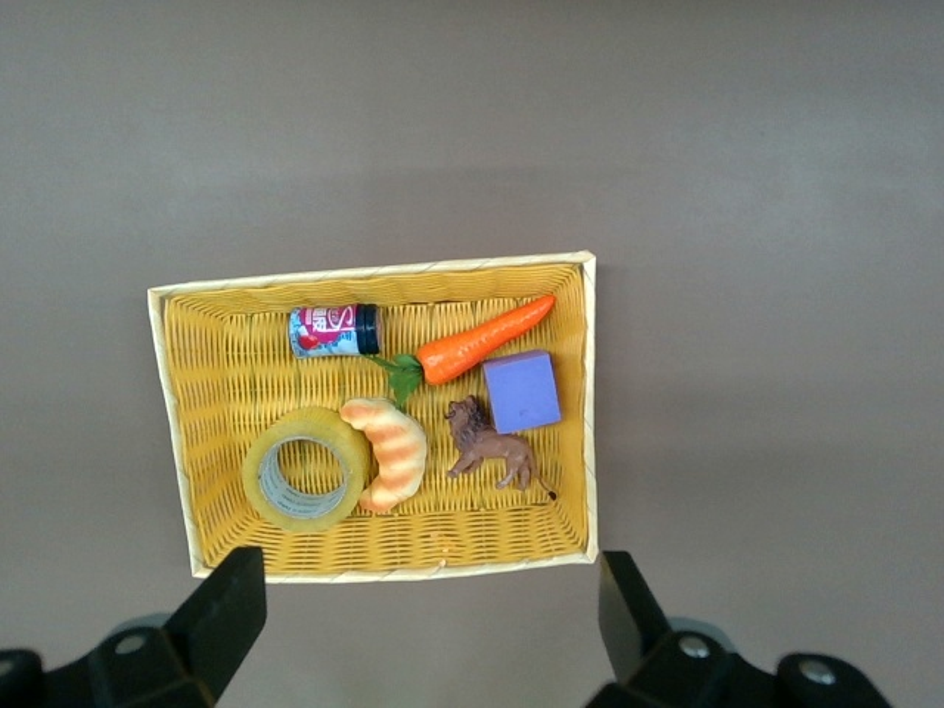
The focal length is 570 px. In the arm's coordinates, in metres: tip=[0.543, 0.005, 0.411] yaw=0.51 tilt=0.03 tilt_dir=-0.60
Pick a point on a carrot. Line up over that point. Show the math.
Carrot: pixel (447, 357)
Going straight down, the gripper lands at: (455, 364)
Error right in the image ≈ -0.007 m
Error up in the image ≈ 0.008 m
Image right, in the arm's axes = (cos(yaw), sin(yaw)) = (cos(0.51), sin(0.51)) = (0.873, 0.488)
Image up, in the arm's axes = (-sin(yaw), cos(yaw)) = (-0.488, 0.873)
Move = error right * image right + error up * image up = -0.007 * (0.873, 0.488) + 0.008 * (-0.488, 0.873) = (-0.010, 0.004) m
Goal = tip + move = (0.543, 0.005) + (-0.010, 0.004) = (0.533, 0.009) m
Length of the move = sqrt((-0.010)^2 + 0.004^2) = 0.011 m
Already lined up (within 0.02 m)? 0.011 < 0.02, so yes
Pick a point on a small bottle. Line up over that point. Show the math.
Small bottle: pixel (345, 331)
Going straight down, the gripper lands at: (455, 364)
Error right in the image ≈ -0.097 m
Error up in the image ≈ 0.035 m
Image right, in the arm's axes = (cos(yaw), sin(yaw)) = (cos(0.51), sin(0.51)) = (0.873, 0.488)
Image up, in the arm's axes = (-sin(yaw), cos(yaw)) = (-0.488, 0.873)
Move = error right * image right + error up * image up = -0.097 * (0.873, 0.488) + 0.035 * (-0.488, 0.873) = (-0.102, -0.017) m
Goal = tip + move = (0.543, 0.005) + (-0.102, -0.017) = (0.441, -0.012) m
Length of the move = sqrt((-0.102)^2 + (-0.017)^2) = 0.103 m
Already lined up (within 0.02 m)? 0.103 >= 0.02, so no
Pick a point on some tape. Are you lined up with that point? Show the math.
Tape: pixel (300, 512)
Going straight down, the gripper lands at: (455, 364)
Error right in the image ≈ -0.152 m
Error up in the image ≈ -0.140 m
Image right, in the arm's axes = (cos(yaw), sin(yaw)) = (cos(0.51), sin(0.51)) = (0.873, 0.488)
Image up, in the arm's axes = (-sin(yaw), cos(yaw)) = (-0.488, 0.873)
Move = error right * image right + error up * image up = -0.152 * (0.873, 0.488) + (-0.140) * (-0.488, 0.873) = (-0.064, -0.196) m
Goal = tip + move = (0.543, 0.005) + (-0.064, -0.196) = (0.479, -0.191) m
Length of the move = sqrt((-0.064)^2 + (-0.196)^2) = 0.206 m
Lined up (within 0.02 m)? 0.206 >= 0.02, so no
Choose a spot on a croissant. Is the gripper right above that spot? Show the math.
Croissant: pixel (398, 438)
Going straight down, the gripper lands at: (455, 364)
Error right in the image ≈ -0.055 m
Error up in the image ≈ -0.069 m
Image right, in the arm's axes = (cos(yaw), sin(yaw)) = (cos(0.51), sin(0.51)) = (0.873, 0.488)
Image up, in the arm's axes = (-sin(yaw), cos(yaw)) = (-0.488, 0.873)
Move = error right * image right + error up * image up = -0.055 * (0.873, 0.488) + (-0.069) * (-0.488, 0.873) = (-0.014, -0.087) m
Goal = tip + move = (0.543, 0.005) + (-0.014, -0.087) = (0.529, -0.082) m
Length of the move = sqrt((-0.014)^2 + (-0.087)^2) = 0.088 m
Lined up (within 0.02 m)? 0.088 >= 0.02, so no
